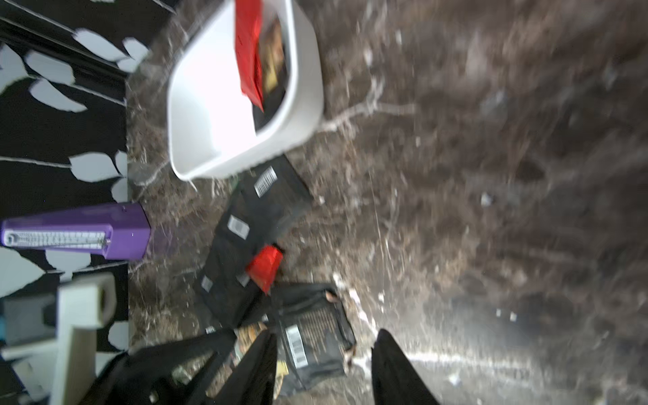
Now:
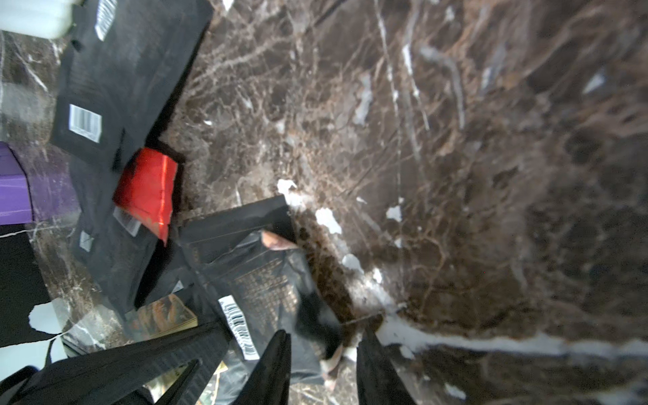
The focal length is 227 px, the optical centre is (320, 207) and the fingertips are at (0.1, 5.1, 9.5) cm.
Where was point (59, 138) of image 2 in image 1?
[220, 230]
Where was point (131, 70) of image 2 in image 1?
[272, 213]
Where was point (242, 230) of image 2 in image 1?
[314, 294]
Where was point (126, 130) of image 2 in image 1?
[262, 237]
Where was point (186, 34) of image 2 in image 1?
[301, 206]
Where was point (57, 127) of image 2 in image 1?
[221, 226]
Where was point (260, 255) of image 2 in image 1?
[320, 304]
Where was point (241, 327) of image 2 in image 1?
[298, 347]
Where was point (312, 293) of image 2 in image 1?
[344, 323]
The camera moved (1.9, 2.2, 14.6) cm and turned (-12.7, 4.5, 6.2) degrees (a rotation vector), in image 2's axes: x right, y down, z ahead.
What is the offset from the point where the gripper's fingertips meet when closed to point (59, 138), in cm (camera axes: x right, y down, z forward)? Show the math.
Match in image 1: (220, 230)
Lens distortion: small
Corrected for the turn = (220, 230) rotated by (12.7, -4.5, -6.2) degrees = (199, 192)
Disparity in x = 199 − 59 = 140 px
Pixels from centre = 199 − 320 = -121 px
Depth = (focal length × move right − pixels from centre × move ahead) / disparity = (227 × 1.9 − (-121) × 14.6) / 140 = (431.3 − (-1766.6)) / 140 = 2197.9 / 140 = 15.7 cm
Right of the camera ≈ -18.1 cm
Down from the camera ≈ -4.5 cm
From the fingertips = (right, down, depth) − fingertips = (-18.1, -4.5, 15.7) − (0.1, 5.1, 9.5) = (-18.2, -9.6, 6.2) cm
If I closed now, would that point be between the fingertips? no
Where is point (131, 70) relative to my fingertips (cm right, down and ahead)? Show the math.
Match in image 1: (272, 213)
Lens distortion: small
Corrected for the turn = (272, 213) rotated by (12.7, -4.5, -6.2) degrees = (250, 168)
Disparity in x = 250 − 131 = 119 px
Pixels from centre = 250 − 320 = -70 px
Depth = (focal length × move right − pixels from centre × move ahead) / disparity = (227 × 1.9 − (-70) × 14.6) / 119 = (431.3 − (-1022)) / 119 = 1453.3 / 119 = 12.2 cm
Right of the camera ≈ -10.2 cm
Down from the camera ≈ -6.9 cm
From the fingertips = (right, down, depth) − fingertips = (-10.2, -6.9, 12.2) − (0.1, 5.1, 9.5) = (-10.3, -12.0, 2.7) cm
If I closed now, would that point be between the fingertips? no
